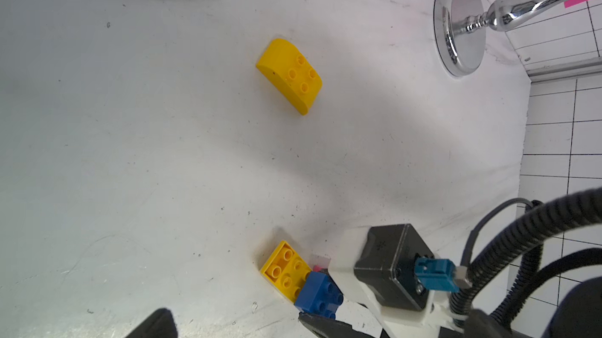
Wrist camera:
Input: Compared with the gripper, is the loose yellow brick near x=289, y=76 farther left?
A: Yes
B: No
Output: A
Input: Down or up in the image: which way moves the gripper toward the loose yellow brick near x=289, y=76?
A: down
B: up
Output: B
Input: Quick check: is the blue brick near x=317, y=296 within 3 inches of the fingertips on the gripper, as the crow flies?
A: No
B: Yes
Output: A
